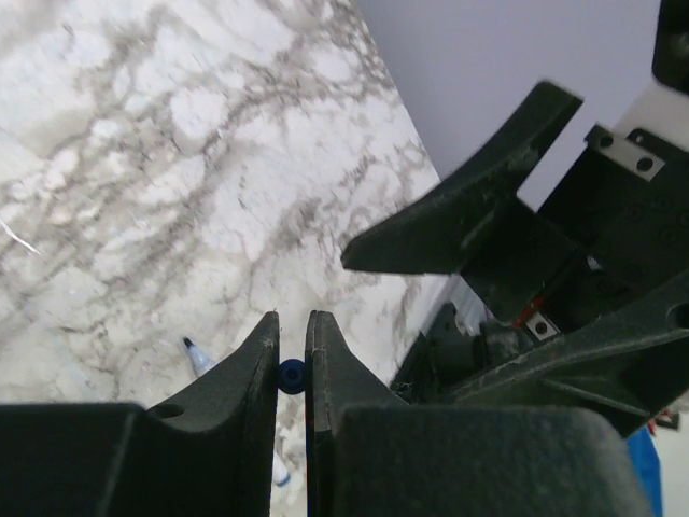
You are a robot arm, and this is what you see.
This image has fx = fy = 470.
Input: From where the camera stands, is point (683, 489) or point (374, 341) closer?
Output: point (374, 341)
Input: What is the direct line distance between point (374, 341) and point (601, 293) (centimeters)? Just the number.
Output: 32.1
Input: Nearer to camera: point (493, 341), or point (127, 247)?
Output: point (127, 247)
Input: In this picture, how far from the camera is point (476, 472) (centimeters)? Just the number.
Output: 3.2
